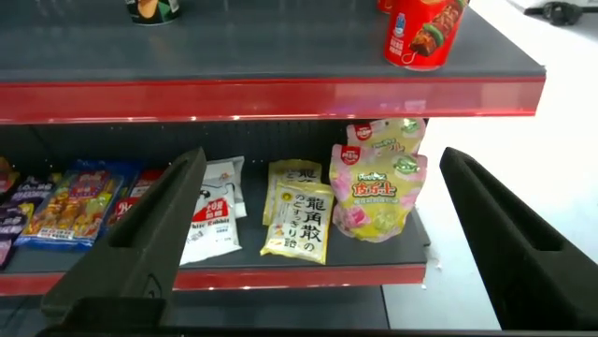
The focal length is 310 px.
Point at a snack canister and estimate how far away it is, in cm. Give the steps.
Location: (424, 21)
Edge pixels: (388, 24), (454, 37)
Span in the image = sqrt((454 - 388)**2 + (37 - 24)**2) = 67 px
Actual span ~ 6.2 cm
Depth = focal length * actual span / span in the image = 310 * 6.2 / 67 = 28.7 cm
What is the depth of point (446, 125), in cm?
172.7
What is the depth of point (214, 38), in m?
0.366
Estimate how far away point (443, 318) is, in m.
1.047
